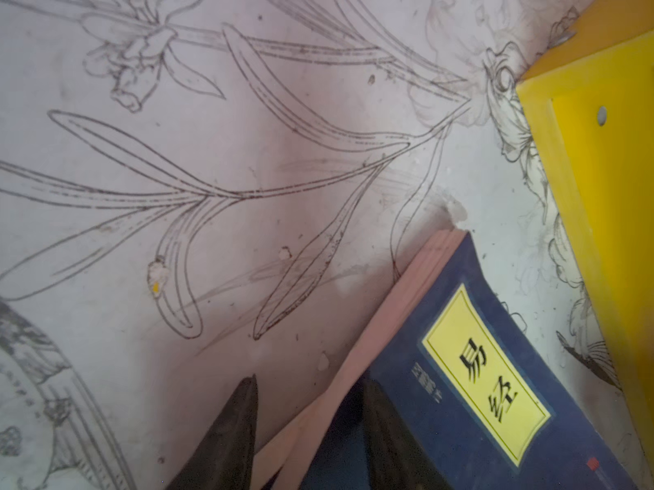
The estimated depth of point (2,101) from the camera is 62 mm.
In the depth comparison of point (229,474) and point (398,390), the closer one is point (229,474).
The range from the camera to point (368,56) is 106 mm.
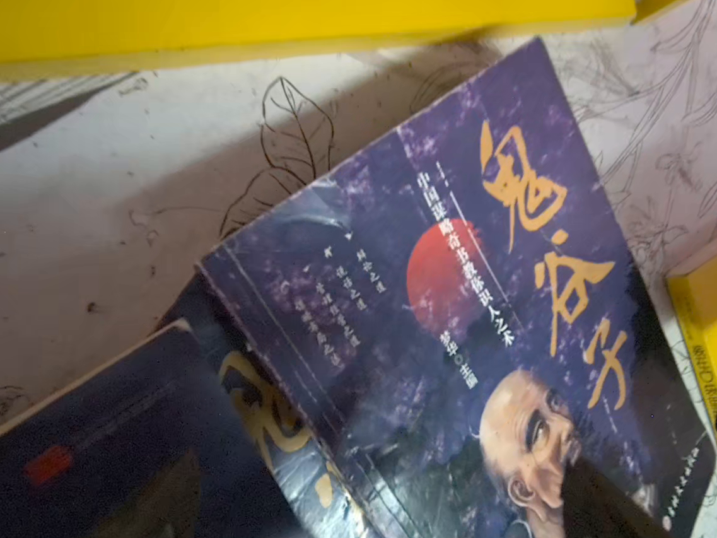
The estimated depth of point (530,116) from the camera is 157 mm.
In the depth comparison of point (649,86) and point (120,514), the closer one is point (120,514).
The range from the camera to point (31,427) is 96 mm.
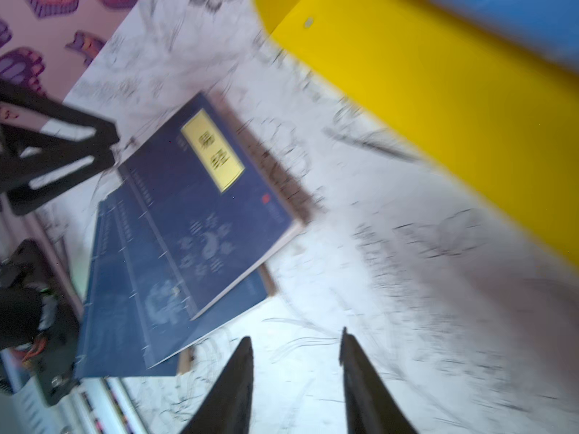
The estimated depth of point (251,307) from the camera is 225 mm.
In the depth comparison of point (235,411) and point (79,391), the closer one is point (235,411).
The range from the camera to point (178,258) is 240 mm.
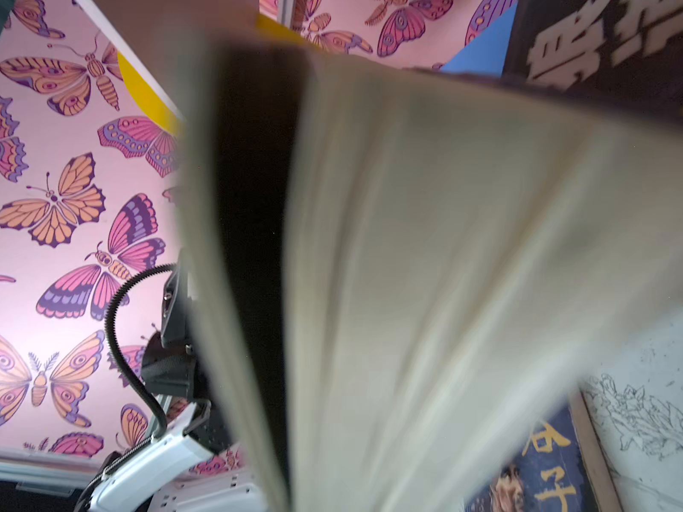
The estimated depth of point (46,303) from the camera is 654 mm.
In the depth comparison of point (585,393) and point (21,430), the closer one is point (585,393).
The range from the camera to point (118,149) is 680 mm.
